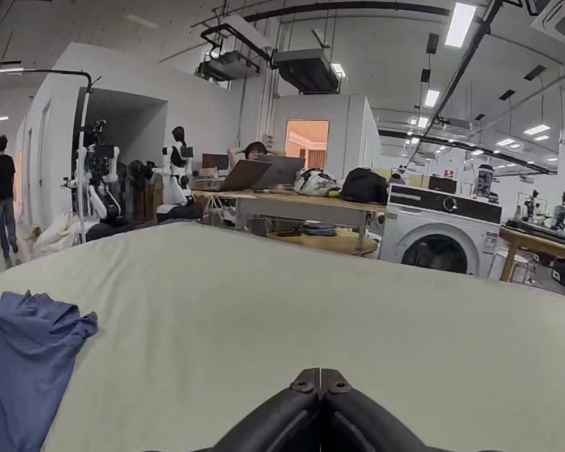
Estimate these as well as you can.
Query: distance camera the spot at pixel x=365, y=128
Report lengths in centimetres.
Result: approximately 590.1 centimetres
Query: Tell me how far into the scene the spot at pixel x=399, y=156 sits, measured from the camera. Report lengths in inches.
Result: approximately 288.8 inches
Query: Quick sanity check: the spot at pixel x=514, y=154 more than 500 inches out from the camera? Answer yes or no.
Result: no
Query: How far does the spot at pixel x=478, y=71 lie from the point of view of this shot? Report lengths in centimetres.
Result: approximately 490.4 centimetres
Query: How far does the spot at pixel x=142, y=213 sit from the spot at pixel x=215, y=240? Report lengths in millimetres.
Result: approximately 4070 millimetres
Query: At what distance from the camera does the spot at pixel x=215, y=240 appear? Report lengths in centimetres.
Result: approximately 96.3 centimetres
